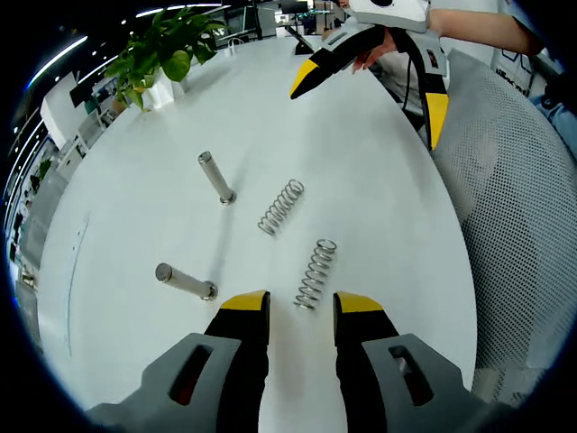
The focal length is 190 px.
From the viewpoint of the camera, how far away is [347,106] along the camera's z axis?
0.878 feet

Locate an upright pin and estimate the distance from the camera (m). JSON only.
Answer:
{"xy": [216, 177], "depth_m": 0.151}

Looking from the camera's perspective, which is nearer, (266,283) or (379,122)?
(266,283)

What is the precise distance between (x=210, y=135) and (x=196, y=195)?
0.385 feet

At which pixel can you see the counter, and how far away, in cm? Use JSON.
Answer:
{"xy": [379, 198], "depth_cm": 17.0}

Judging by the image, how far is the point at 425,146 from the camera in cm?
21.3

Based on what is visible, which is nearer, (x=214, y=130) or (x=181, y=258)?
(x=181, y=258)

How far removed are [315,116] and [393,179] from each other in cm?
14.6

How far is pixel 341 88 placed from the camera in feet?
1.02

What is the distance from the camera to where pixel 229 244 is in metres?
0.16

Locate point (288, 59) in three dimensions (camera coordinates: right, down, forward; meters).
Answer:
(-0.027, -0.501, 0.486)

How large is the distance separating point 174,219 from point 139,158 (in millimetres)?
218

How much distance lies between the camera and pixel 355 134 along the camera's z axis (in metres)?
0.22

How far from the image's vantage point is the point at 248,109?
0.942 feet

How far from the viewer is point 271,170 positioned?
200 mm

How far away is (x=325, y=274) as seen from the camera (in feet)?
0.45

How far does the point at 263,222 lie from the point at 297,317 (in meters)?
0.08

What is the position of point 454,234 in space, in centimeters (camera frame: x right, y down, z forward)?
(15.7, 2.3, 13.9)

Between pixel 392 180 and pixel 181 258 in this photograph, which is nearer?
pixel 181 258
